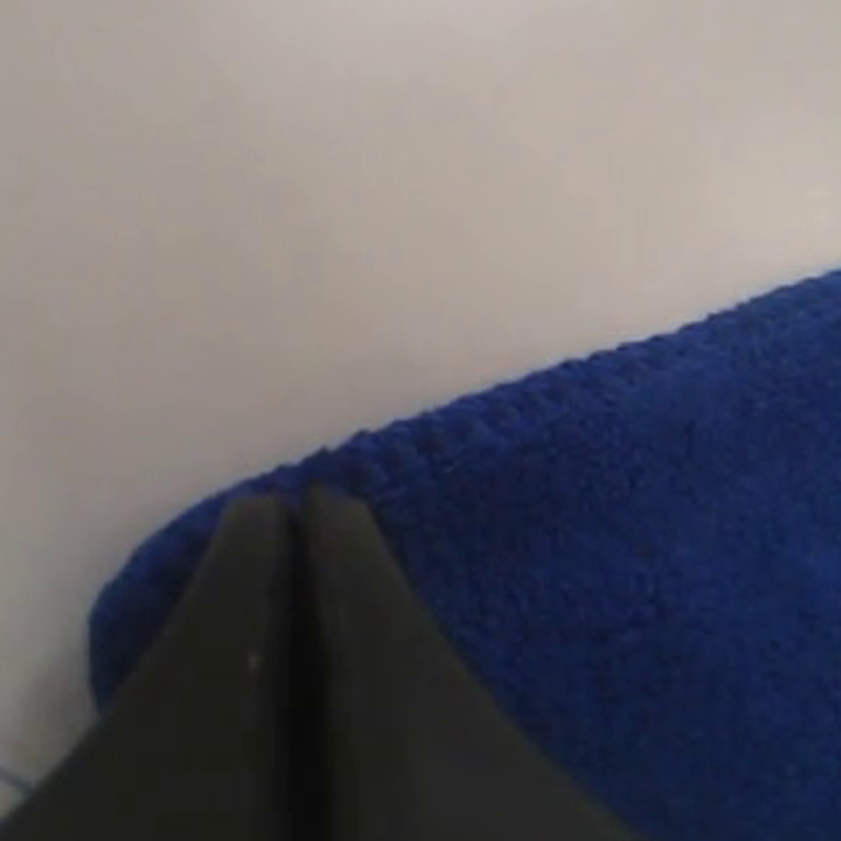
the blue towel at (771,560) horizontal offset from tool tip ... 5.1 centimeters to the right.
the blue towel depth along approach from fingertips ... 1.8 centimeters.
